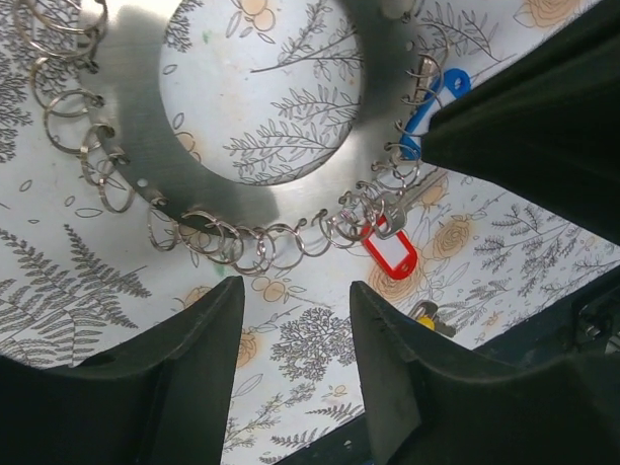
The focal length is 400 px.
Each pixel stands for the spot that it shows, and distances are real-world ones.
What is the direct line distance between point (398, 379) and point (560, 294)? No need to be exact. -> about 31 centimeters
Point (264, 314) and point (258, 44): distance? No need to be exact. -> about 13 centimeters
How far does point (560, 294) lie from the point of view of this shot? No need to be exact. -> about 32 centimeters
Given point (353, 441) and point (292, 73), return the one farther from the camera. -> point (353, 441)
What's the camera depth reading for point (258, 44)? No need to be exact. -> about 16 centimeters
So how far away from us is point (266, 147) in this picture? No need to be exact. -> about 18 centimeters
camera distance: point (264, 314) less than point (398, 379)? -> no
